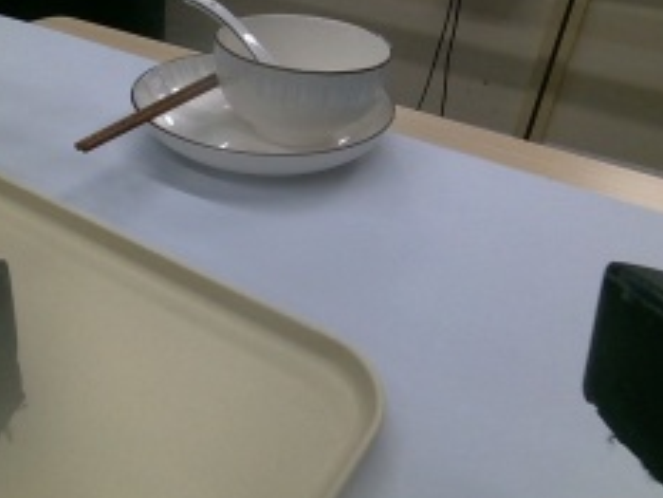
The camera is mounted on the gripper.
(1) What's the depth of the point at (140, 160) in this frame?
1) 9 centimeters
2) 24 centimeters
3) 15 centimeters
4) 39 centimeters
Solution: 4
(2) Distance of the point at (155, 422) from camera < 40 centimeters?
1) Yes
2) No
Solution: 1
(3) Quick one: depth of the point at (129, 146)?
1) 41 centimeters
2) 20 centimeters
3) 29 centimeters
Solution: 1
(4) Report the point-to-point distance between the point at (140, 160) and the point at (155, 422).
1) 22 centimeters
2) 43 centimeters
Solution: 1
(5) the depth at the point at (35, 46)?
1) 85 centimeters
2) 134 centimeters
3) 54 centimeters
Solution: 3
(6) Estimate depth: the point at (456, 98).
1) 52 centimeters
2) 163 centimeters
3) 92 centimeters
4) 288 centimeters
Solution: 2
